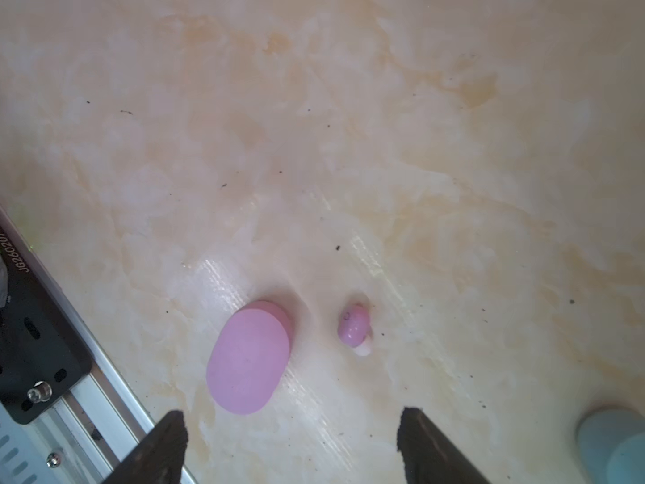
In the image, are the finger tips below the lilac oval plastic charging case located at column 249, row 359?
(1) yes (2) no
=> (1) yes
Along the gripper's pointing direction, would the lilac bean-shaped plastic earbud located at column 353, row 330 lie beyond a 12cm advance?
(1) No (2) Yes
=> (1) No
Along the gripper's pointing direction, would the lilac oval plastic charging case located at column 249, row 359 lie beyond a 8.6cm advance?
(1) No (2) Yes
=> (1) No
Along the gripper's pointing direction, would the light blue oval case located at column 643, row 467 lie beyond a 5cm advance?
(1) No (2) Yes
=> (1) No
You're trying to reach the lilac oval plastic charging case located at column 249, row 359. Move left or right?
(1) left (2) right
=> (1) left
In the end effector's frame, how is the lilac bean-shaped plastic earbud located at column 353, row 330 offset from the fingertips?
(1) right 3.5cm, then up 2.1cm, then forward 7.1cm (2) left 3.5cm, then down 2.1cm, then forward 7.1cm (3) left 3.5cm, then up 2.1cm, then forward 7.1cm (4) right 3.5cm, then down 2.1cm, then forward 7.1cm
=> (4) right 3.5cm, then down 2.1cm, then forward 7.1cm
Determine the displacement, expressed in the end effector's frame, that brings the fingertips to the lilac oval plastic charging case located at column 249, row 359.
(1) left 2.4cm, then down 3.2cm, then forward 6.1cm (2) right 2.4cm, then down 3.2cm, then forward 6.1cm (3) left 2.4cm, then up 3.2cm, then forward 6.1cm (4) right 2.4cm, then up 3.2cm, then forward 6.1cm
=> (1) left 2.4cm, then down 3.2cm, then forward 6.1cm
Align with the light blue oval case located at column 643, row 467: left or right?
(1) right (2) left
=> (1) right
